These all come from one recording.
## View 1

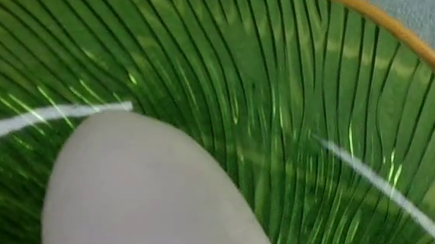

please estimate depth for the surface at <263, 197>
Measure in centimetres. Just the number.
19.1
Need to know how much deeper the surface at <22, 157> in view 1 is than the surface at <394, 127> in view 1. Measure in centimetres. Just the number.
2.8
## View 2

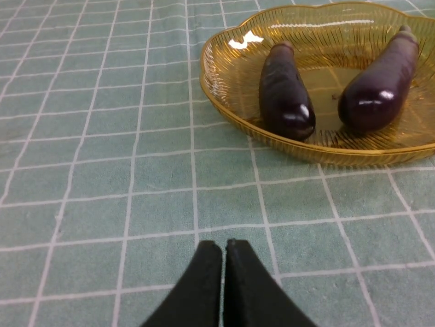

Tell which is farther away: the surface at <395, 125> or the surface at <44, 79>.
surface at <44, 79>
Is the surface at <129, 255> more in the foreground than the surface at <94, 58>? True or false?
True
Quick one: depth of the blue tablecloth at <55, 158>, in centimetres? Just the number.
34.0
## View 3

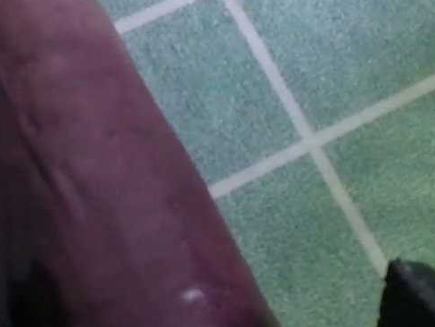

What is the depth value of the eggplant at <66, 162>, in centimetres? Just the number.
10.4
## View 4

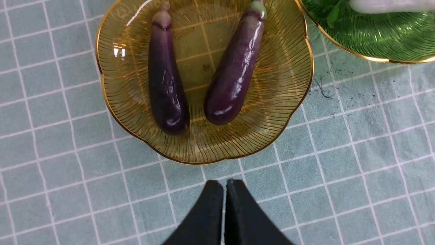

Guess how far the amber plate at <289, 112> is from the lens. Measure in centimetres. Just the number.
35.3
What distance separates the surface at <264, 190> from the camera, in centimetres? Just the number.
37.7
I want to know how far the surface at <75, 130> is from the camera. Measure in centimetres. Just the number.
38.0
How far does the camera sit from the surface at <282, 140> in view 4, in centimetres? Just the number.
38.2
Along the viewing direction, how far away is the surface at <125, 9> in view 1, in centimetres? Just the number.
18.1
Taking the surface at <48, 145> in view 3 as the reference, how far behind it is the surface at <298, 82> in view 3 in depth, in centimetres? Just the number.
5.5
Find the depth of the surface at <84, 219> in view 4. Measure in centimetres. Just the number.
37.2
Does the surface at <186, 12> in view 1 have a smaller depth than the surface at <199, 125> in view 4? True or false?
True
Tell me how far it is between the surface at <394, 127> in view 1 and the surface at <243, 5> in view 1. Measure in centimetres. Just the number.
4.8
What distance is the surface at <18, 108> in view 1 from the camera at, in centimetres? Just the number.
19.4
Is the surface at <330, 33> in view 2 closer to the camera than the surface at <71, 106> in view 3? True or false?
False
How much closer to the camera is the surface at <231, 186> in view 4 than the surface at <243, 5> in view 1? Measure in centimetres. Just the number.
6.3
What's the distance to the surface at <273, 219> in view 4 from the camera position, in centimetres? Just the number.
37.4
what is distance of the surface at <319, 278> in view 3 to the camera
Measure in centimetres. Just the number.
15.4
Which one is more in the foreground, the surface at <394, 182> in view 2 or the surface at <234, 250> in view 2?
surface at <234, 250> in view 2
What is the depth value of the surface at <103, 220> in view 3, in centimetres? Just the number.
10.2
